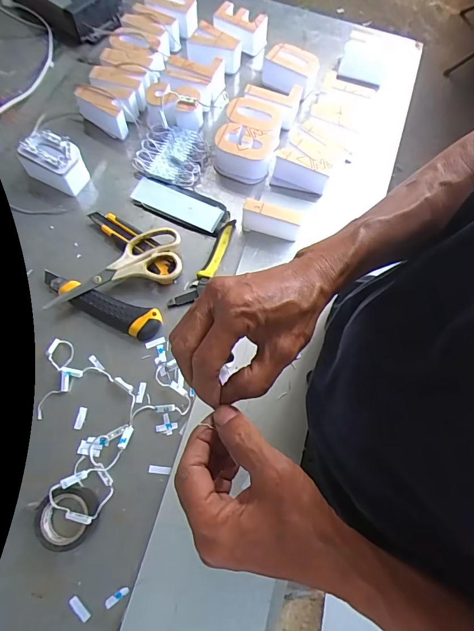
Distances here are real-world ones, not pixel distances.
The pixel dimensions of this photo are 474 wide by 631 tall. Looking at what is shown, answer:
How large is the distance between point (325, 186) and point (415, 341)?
37.4cm

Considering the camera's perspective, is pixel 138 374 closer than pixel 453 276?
No

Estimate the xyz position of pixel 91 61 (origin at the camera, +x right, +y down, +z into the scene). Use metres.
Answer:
(-0.251, -0.438, 0.666)

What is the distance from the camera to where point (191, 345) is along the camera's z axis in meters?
0.268

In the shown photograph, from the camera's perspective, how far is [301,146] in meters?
0.569

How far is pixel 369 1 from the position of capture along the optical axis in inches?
83.43

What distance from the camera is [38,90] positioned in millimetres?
637

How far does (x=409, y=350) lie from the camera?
263mm

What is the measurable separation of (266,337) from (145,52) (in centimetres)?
58.0

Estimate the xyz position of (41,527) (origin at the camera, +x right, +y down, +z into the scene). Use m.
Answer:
(-0.202, 0.219, 0.401)

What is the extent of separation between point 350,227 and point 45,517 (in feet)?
1.377

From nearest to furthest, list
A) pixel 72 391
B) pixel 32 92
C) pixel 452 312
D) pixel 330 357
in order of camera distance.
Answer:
pixel 452 312 → pixel 330 357 → pixel 72 391 → pixel 32 92

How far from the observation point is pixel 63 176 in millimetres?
531

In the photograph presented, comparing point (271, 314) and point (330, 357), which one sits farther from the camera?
point (330, 357)

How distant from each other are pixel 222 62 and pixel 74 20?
0.268 metres

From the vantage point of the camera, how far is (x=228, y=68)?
0.663 metres

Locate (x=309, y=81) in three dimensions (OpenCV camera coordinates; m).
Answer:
(0.118, -0.383, 0.632)

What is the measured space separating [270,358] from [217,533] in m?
0.114

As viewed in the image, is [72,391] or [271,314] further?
[72,391]

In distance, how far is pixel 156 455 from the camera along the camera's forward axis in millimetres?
448

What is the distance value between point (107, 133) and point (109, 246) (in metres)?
0.209

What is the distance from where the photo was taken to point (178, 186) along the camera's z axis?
1.888 ft

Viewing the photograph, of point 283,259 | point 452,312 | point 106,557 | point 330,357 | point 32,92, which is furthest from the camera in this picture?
point 32,92
